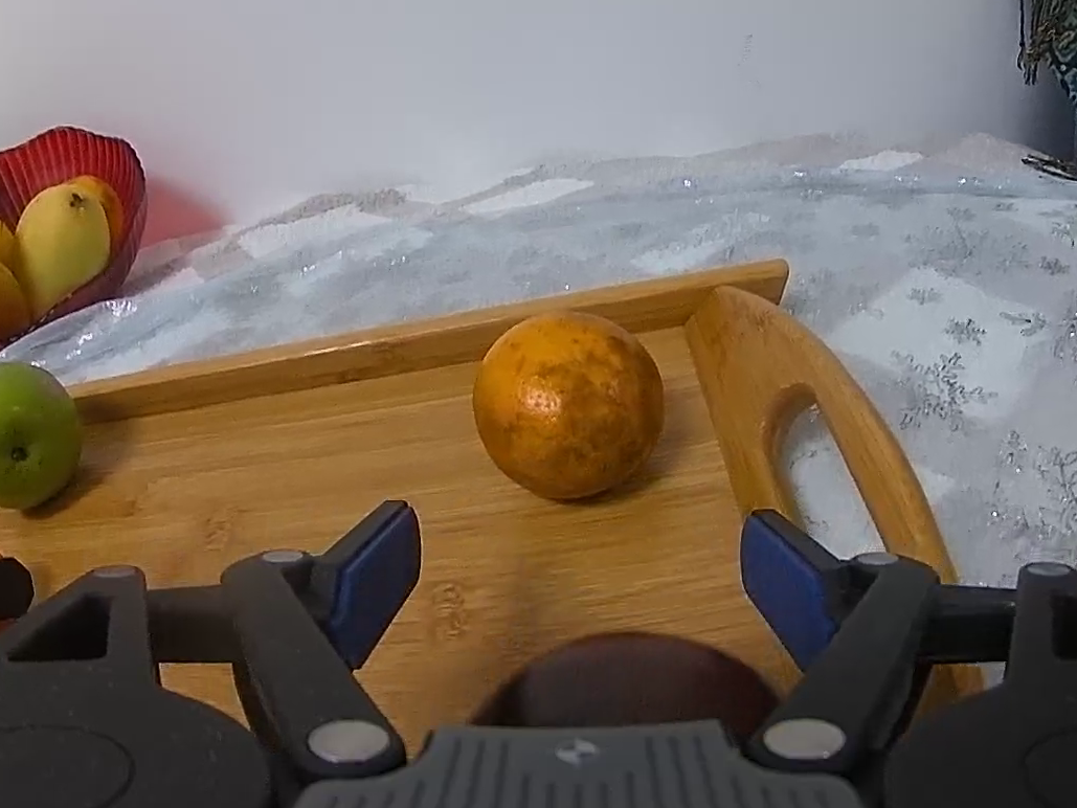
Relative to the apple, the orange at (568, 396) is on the right in the image.
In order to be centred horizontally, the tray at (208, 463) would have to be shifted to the right.
